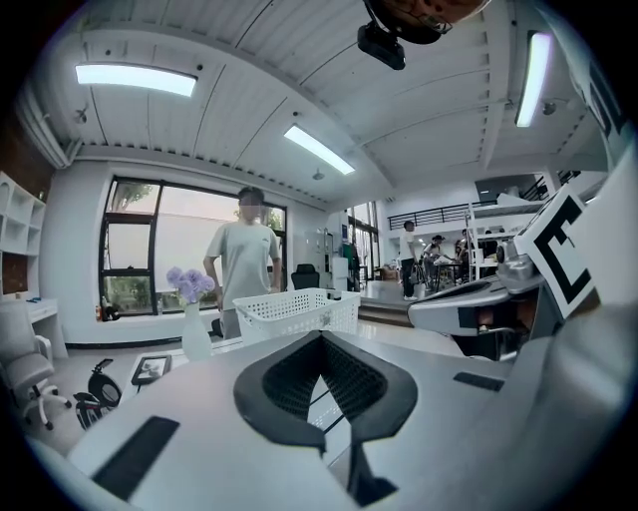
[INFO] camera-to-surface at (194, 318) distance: 0.4 meters
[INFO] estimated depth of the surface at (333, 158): 1.8 meters
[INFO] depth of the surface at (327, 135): 1.8 meters
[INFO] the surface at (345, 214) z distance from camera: 5.0 meters
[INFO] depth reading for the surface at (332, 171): 2.7 meters
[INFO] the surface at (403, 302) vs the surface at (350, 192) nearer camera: the surface at (403, 302)
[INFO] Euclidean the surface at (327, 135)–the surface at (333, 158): 0.4 meters
